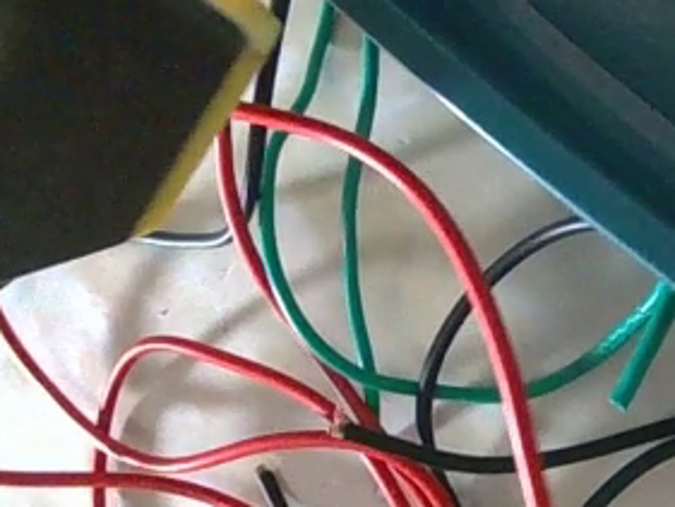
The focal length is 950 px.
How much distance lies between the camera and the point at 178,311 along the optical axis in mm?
214

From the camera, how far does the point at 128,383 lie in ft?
0.712

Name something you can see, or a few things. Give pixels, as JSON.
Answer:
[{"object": "cables", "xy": [359, 433]}]

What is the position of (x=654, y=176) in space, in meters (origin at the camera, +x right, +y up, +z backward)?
(0.058, 0.014, -0.170)

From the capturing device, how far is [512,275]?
7.23 inches

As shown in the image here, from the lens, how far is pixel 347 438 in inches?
7.07

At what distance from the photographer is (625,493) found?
0.558 ft

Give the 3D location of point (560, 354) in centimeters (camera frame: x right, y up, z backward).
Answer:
(4.3, -1.9, -17.8)

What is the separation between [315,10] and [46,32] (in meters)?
0.117

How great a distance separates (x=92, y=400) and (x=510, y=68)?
0.392 ft

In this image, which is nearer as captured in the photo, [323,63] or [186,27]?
[186,27]

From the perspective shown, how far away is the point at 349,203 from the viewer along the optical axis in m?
0.198

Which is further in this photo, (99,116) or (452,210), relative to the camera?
(452,210)

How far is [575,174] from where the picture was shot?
4.58 inches

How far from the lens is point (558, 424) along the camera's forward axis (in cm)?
17.7

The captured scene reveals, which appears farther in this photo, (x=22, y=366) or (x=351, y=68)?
(x=22, y=366)

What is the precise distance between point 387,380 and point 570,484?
40 millimetres

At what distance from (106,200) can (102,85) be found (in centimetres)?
2.1
